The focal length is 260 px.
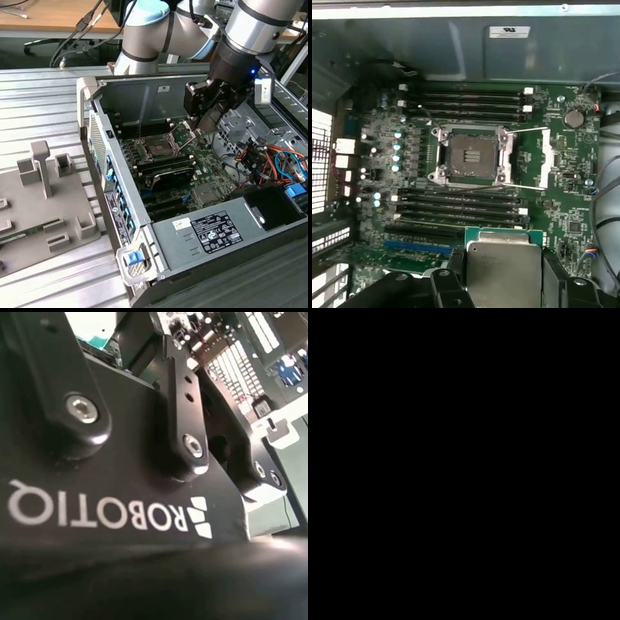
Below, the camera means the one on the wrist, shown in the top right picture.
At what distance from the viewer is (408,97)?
292 millimetres

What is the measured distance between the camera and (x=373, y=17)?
0.162 m

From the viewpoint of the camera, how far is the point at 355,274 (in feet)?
0.947

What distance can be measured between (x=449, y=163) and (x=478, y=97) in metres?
0.081

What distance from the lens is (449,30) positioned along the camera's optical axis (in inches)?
7.62

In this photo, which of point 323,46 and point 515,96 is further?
point 515,96

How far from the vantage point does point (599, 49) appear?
21.1 cm

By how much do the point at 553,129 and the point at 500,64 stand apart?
9.4cm

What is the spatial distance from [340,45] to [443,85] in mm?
117

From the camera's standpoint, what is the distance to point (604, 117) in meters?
0.294

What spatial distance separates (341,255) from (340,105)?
0.160 m

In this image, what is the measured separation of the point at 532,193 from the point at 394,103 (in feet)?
0.621

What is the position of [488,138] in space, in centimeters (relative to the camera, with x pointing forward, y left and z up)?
(28.8, -2.4, 1.7)

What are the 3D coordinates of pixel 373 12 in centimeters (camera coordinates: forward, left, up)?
(16.2, 6.0, 9.2)

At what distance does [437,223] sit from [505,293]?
0.506 feet

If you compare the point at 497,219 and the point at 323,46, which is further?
the point at 497,219

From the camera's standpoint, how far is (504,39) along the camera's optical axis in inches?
8.04

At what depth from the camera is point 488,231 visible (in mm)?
161

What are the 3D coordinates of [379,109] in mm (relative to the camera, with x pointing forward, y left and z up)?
(300, 104, 53)

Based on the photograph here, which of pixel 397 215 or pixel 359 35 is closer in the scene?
pixel 359 35

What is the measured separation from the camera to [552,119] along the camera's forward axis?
11.31 inches
